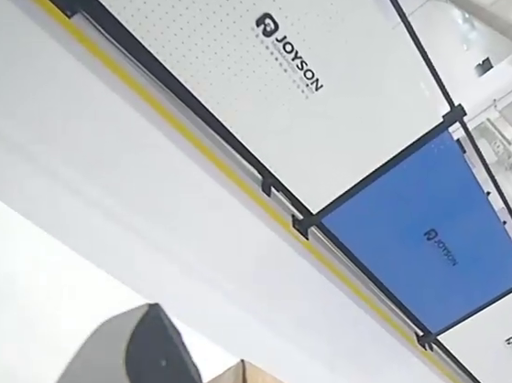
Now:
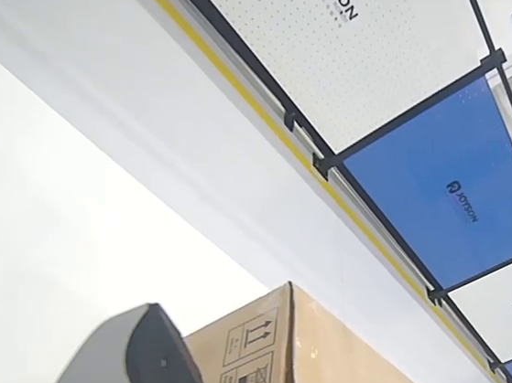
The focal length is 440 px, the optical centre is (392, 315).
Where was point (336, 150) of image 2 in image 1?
[314, 210]
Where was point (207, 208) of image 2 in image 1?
[190, 278]
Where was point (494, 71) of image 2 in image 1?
[456, 125]
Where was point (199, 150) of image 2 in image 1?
[180, 223]
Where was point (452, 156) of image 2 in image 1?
[426, 205]
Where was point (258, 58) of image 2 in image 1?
[233, 133]
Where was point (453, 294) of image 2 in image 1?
[443, 338]
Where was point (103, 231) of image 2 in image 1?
[73, 323]
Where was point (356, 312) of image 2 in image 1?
[347, 364]
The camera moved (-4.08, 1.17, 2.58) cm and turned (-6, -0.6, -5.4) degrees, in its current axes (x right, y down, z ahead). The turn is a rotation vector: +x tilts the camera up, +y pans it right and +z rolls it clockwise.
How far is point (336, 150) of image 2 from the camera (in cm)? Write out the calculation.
Same point in image 1: (314, 210)
Lens distortion: small
Corrected for the turn = (314, 210) rotated by (6, 0.6, 5.4) degrees = (329, 153)
Disparity in x = 329 − 336 = -7 px, too small to triangulate
Depth ≈ 247.7 cm
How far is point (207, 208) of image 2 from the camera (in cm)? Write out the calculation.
Same point in image 1: (190, 278)
Lens distortion: small
Corrected for the turn = (190, 278) rotated by (6, 0.6, 5.4) degrees = (199, 212)
Disparity in x = 199 − 207 = -8 px, too small to triangulate
Depth ≈ 153.5 cm
